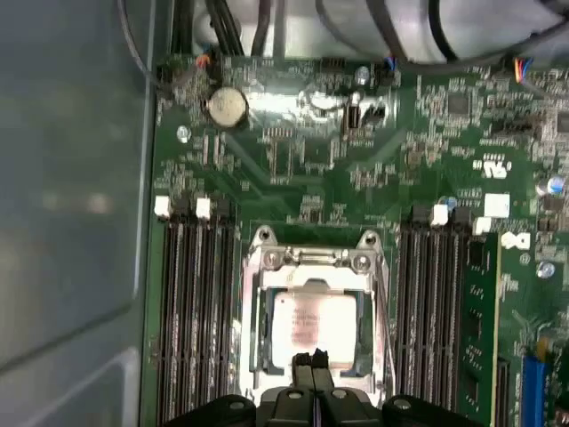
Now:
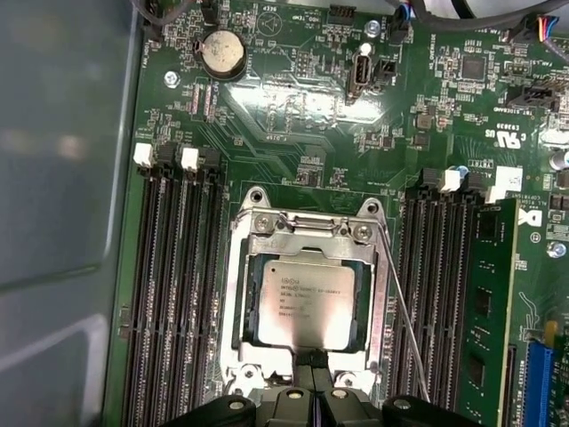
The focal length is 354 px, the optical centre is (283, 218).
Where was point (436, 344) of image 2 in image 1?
[435, 362]
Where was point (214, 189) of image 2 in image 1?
[226, 231]
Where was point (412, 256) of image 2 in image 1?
[409, 282]
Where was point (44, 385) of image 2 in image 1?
[90, 414]
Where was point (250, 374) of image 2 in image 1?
hidden
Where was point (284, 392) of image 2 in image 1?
on the gripper
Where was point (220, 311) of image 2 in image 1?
[237, 339]
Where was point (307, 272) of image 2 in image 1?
[313, 302]
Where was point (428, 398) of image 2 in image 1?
hidden
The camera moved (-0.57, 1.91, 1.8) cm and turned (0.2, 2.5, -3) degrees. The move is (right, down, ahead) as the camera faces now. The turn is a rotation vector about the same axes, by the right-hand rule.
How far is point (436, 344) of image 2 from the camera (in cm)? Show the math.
Same point in image 1: (435, 362)
Lens distortion: small
With the camera's turn undone = (435, 362) rotated by (-0.2, -2.5, 3) degrees = (410, 368)
Parallax in x = 410 - 436 = -26 px
Pixels from centre = 410 - 283 = 127 px
Depth = (focal length * move right - pixels from centre * move ahead) / parallax = (354 * (-0.57) - 127 * 1.8) / (-26) = (-201.78 - 228.6) / (-26) = -430.38 / (-26) = 16.6 cm
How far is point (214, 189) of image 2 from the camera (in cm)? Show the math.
Same point in image 1: (226, 231)
Lens distortion: small
With the camera's turn undone = (226, 231) rotated by (-0.2, -2.5, 3) degrees = (209, 229)
Parallax in y = 229 - 189 = 40 px
Pixels from centre = 229 - 218 = 11 px
Depth = (focal length * move down - pixels from centre * move ahead) / parallax = (354 * 1.91 - 11 * 1.8) / 40 = (676.14 - 19.8) / 40 = 656.34 / 40 = 16.4 cm
